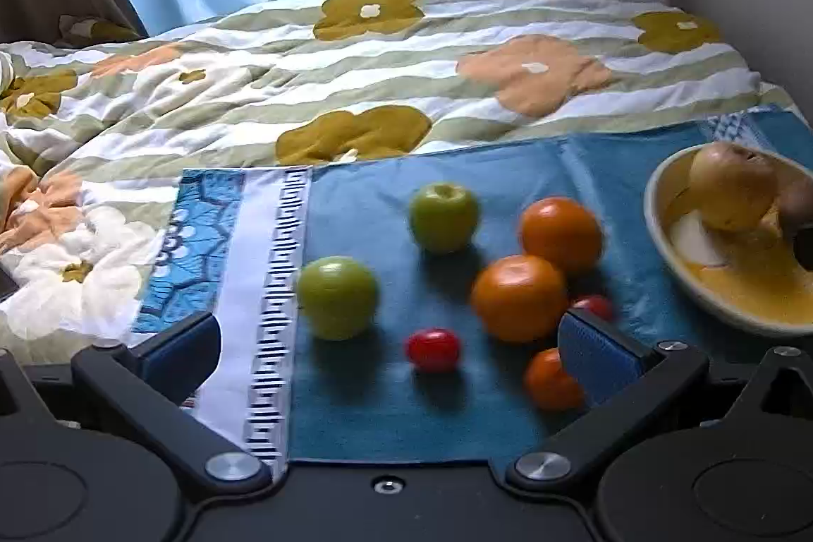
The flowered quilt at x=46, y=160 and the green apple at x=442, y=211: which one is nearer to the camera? the green apple
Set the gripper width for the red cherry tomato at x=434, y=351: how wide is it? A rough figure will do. 3 cm
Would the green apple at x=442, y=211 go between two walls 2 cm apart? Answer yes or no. no
